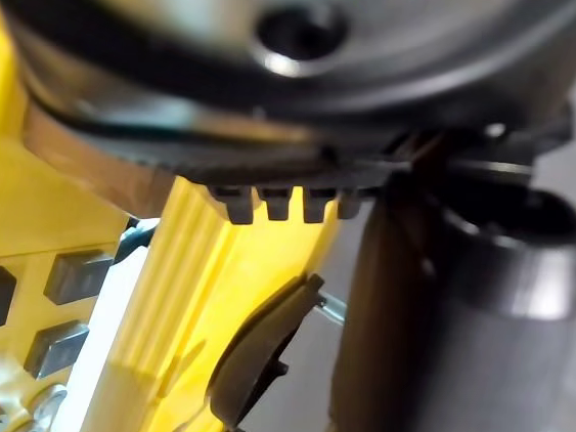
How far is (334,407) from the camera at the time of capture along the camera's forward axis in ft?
0.216

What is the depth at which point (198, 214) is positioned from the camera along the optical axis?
159 millimetres

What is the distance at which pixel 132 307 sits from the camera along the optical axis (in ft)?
0.565

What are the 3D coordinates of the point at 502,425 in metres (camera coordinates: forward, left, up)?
(0.041, -0.031, -0.030)

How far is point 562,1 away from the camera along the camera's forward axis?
0.036m

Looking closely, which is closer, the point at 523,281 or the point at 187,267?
the point at 523,281

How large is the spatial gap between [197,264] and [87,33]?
0.433ft

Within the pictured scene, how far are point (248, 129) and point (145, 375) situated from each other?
186 millimetres

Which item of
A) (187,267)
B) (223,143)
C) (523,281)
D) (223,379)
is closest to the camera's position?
(523,281)

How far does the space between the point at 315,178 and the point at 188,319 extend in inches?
5.68

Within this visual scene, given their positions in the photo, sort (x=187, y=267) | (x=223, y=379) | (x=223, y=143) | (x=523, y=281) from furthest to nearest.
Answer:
(x=223, y=379) → (x=187, y=267) → (x=223, y=143) → (x=523, y=281)

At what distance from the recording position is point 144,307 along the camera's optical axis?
16.9cm

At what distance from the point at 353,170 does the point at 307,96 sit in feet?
0.071

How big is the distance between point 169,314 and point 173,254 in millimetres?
35

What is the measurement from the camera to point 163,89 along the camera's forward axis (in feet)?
0.160

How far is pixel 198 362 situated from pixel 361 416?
219 millimetres

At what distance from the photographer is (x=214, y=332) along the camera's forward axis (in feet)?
0.777

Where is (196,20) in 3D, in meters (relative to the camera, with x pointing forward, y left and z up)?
(0.044, 0.012, 0.026)

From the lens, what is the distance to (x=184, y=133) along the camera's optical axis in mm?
55

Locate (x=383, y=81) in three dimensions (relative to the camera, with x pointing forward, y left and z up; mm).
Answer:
(44, -13, 19)

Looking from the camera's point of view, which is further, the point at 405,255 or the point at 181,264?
the point at 181,264

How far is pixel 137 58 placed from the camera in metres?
0.047

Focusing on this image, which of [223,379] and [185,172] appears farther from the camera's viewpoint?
[223,379]
